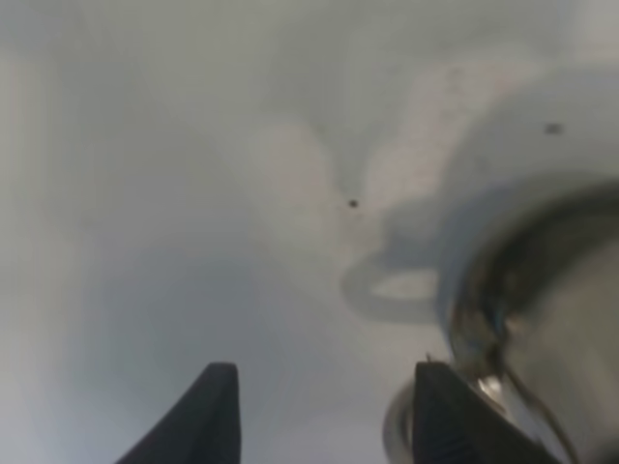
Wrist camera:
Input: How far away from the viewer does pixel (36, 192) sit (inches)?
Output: approximately 8.4 inches
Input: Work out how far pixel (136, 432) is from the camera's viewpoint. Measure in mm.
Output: approximately 268 millimeters
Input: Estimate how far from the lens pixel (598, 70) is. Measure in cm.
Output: approximately 17.7 centimeters
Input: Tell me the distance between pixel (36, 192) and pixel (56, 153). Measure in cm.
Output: approximately 1.8 centimeters
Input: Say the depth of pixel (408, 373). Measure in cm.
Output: approximately 23.9 centimeters
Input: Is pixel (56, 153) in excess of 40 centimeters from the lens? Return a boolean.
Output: false
